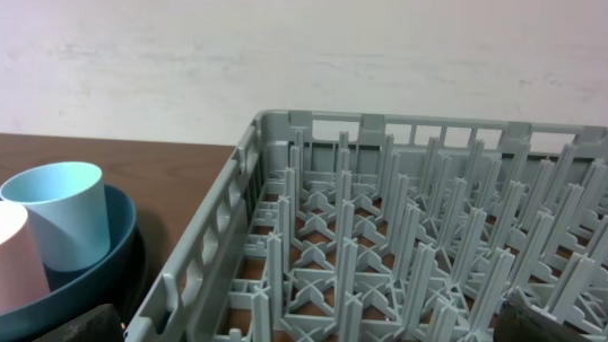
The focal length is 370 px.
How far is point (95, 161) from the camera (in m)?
0.56
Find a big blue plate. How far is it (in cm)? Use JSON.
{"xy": [79, 286], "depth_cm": 27.3}
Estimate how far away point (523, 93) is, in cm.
54.2
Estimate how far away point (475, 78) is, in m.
0.54
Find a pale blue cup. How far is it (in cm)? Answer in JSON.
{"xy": [71, 251], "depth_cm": 32.9}
